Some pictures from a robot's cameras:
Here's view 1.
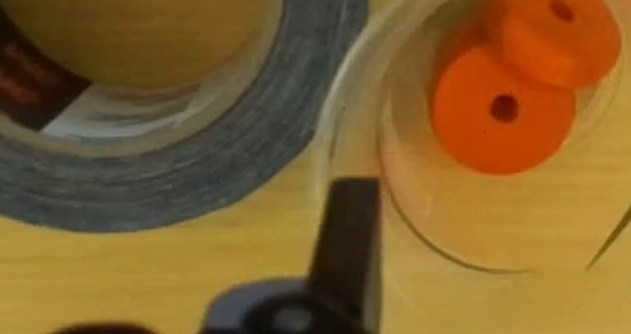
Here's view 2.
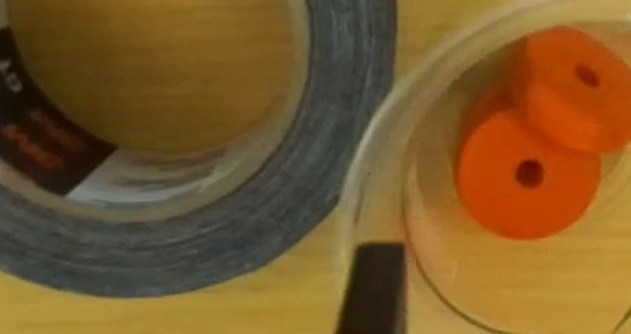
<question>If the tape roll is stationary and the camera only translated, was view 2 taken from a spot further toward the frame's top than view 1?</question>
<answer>yes</answer>
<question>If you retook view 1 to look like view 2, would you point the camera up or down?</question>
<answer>up</answer>
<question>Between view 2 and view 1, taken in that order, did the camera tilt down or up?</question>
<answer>down</answer>
